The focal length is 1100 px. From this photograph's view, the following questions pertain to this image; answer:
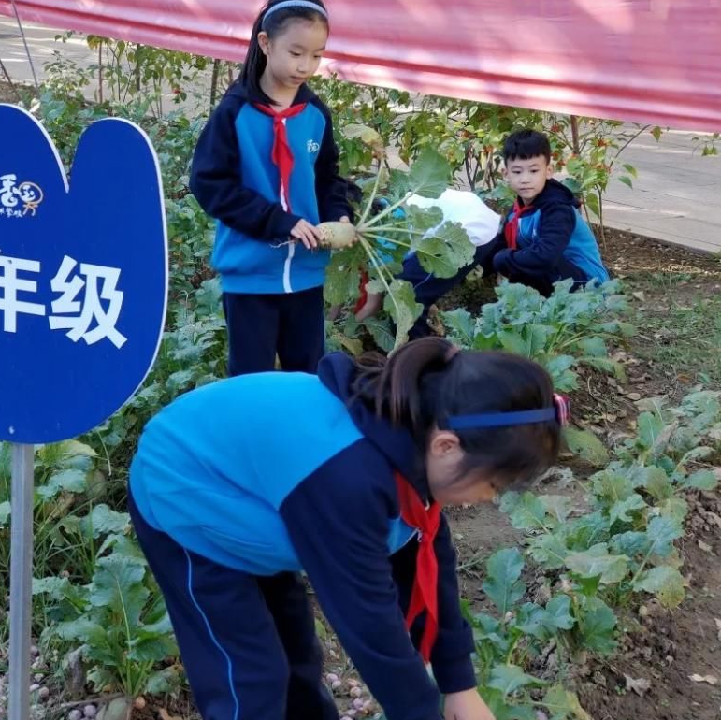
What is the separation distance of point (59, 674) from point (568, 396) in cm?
228

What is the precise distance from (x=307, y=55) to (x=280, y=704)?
5.74ft

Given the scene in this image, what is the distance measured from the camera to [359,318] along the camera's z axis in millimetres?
4407

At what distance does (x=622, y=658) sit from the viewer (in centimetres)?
268

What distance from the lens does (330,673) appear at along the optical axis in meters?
2.60

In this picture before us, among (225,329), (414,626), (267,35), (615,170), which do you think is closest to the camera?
(414,626)

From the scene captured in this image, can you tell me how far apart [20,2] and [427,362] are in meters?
4.27

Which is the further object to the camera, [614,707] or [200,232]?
[200,232]

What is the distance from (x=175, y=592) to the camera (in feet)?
6.30

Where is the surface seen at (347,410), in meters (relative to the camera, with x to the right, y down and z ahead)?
(-0.02, 0.08, 1.69)

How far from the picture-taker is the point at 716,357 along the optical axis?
4493 mm

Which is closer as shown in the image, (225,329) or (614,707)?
(614,707)

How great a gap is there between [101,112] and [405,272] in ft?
10.3

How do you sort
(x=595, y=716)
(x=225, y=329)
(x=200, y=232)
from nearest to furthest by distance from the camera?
(x=595, y=716), (x=225, y=329), (x=200, y=232)

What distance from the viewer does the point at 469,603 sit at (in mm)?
2889

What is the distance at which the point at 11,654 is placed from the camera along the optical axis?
71.7 inches

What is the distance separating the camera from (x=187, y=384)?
3560 mm

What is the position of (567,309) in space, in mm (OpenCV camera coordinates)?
(762, -185, 4065)

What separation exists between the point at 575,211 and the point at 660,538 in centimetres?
235

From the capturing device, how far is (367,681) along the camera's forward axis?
1.67 metres

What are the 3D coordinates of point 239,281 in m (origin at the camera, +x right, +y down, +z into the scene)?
(-0.35, -0.23, 3.21)

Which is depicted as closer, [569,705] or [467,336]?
[569,705]

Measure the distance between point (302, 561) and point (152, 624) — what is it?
0.90 metres
